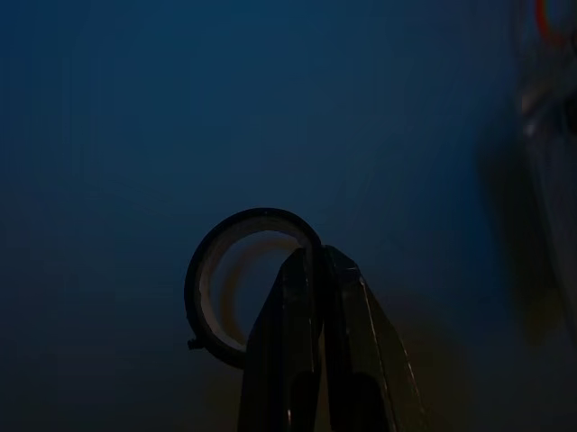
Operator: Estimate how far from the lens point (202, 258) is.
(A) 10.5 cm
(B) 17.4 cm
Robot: A
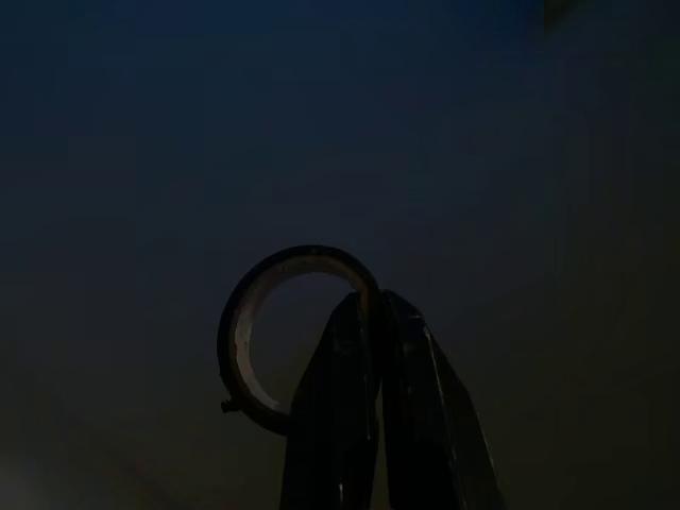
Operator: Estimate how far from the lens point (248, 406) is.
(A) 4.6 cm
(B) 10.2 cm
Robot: B
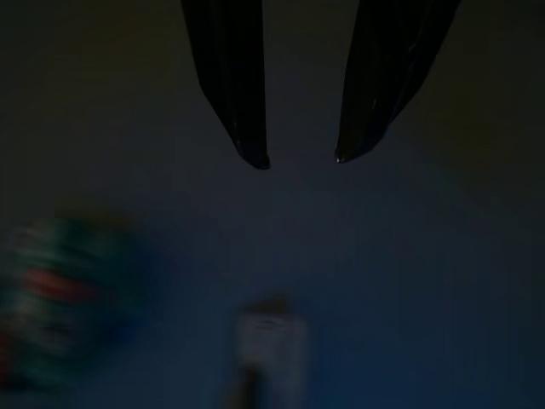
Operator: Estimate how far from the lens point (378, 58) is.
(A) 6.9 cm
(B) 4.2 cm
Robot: A
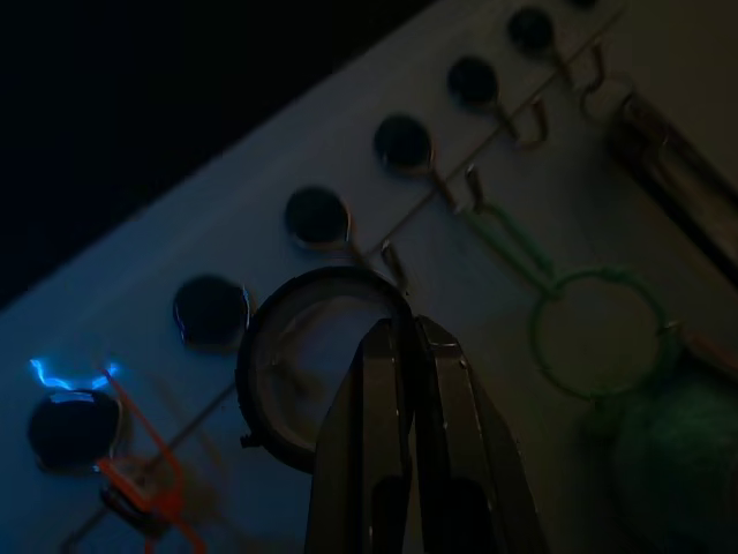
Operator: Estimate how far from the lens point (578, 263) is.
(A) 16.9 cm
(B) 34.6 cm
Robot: A
